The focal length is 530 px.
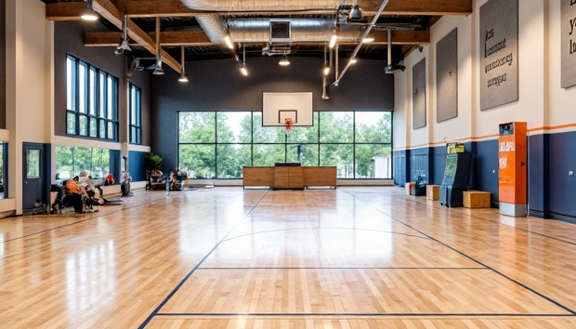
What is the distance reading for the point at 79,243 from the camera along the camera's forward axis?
759cm

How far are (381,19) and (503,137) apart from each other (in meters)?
7.96

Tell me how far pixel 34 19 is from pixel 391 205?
9923 mm

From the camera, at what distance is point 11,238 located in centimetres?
822

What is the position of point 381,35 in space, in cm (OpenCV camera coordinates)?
(314, -437, 1772)

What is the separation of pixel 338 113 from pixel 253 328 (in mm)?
20029

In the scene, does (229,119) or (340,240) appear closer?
(340,240)

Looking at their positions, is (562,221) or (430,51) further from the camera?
(430,51)

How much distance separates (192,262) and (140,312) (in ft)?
6.72

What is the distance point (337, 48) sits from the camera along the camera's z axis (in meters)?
20.0

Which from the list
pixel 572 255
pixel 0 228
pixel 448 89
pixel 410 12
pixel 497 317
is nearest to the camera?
pixel 497 317

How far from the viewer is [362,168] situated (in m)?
23.7

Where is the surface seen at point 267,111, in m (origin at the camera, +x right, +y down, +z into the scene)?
(-0.91, -2.32, 22.88)

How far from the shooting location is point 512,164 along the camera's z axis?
10.9m

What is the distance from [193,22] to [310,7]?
725 cm

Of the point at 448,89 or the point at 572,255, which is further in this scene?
the point at 448,89

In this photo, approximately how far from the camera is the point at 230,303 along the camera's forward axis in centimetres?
441

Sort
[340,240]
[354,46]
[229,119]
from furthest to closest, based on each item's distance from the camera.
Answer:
[229,119], [354,46], [340,240]

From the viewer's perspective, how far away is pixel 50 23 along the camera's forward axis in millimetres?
12978

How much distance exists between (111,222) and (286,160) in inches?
537

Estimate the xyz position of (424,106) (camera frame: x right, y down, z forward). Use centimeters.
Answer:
(472, -206, 1848)

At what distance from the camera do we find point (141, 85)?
21985mm

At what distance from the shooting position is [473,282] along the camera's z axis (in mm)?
5151
